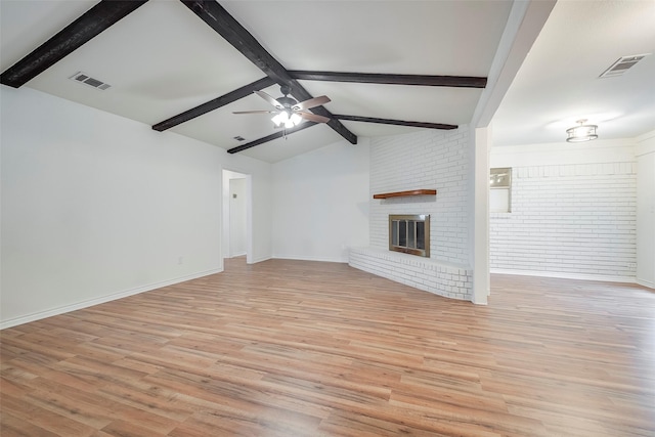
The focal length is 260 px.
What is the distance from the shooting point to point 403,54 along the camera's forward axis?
104 inches

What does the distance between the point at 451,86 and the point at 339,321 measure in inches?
114

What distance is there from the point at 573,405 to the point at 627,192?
5170mm

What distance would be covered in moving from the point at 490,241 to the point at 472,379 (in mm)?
4376

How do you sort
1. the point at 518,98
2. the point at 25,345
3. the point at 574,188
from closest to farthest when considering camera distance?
the point at 25,345 → the point at 518,98 → the point at 574,188

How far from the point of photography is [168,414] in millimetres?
1551

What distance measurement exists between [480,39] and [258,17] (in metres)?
1.96

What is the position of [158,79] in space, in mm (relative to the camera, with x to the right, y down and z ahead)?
(-2030, -1668, 3168)

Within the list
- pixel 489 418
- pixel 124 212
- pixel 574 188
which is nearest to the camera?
pixel 489 418

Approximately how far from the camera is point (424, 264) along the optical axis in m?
4.20

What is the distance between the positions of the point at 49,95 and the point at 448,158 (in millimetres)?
5520

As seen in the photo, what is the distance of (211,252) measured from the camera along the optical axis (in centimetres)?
547

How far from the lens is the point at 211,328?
279cm

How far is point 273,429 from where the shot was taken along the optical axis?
56.9 inches

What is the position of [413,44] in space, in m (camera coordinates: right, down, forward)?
(0.81, -1.62, 2.46)

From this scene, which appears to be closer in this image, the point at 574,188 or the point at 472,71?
the point at 472,71

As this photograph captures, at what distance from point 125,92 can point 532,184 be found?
6.91 m

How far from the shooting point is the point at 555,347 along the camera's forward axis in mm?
2363

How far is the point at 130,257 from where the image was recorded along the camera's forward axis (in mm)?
3990

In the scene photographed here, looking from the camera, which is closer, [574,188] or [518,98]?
[518,98]

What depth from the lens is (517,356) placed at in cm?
220

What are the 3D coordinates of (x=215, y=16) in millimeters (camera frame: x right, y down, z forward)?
(-971, -1747, 2291)

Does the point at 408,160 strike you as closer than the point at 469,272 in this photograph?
No
